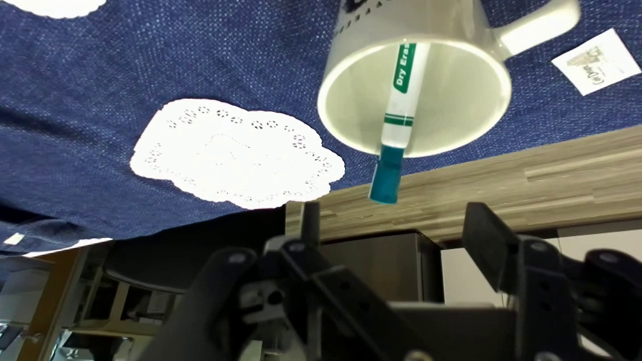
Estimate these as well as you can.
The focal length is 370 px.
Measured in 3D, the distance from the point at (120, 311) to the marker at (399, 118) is 345.6 cm.
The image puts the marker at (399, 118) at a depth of 21.2 cm.
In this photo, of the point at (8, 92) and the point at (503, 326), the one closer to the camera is the point at (503, 326).
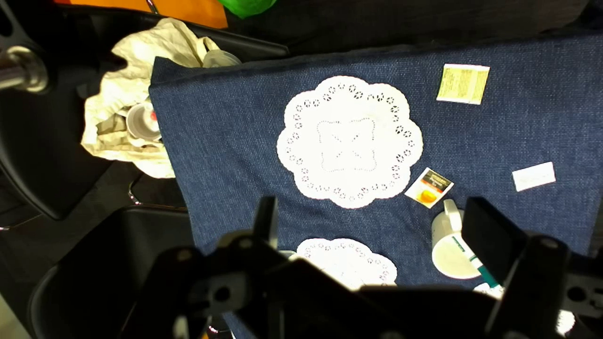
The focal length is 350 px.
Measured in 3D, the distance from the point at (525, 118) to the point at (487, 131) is 5.6 cm.
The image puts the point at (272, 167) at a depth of 64.9 cm.
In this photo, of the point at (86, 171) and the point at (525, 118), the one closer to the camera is the point at (525, 118).
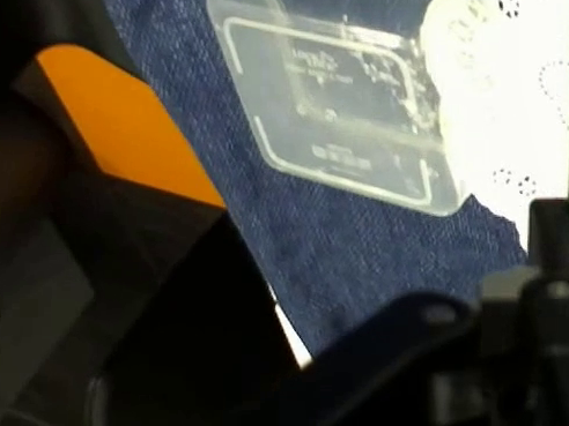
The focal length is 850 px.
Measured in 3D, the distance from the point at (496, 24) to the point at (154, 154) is 186.4 cm.
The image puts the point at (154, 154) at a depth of 218.5 cm.
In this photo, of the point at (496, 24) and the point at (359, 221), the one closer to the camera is the point at (496, 24).
